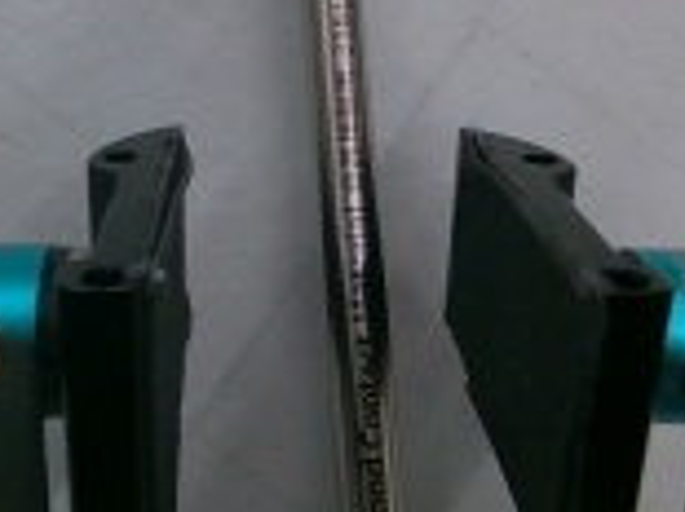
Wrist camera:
Measured from the camera, the metal shaft located at (351, 183) is 4 inches away.
The z-distance from the camera to the spot at pixel (647, 99) is 5 inches.
The actual distance between the spot at pixel (647, 99) and the spot at pixel (90, 509) is close to 3 inches.
Between the spot at pixel (170, 267) and the spot at pixel (227, 77), the nearer to the camera turns out to be the spot at pixel (170, 267).
From the look of it, the spot at pixel (112, 205) is 3 inches from the camera.
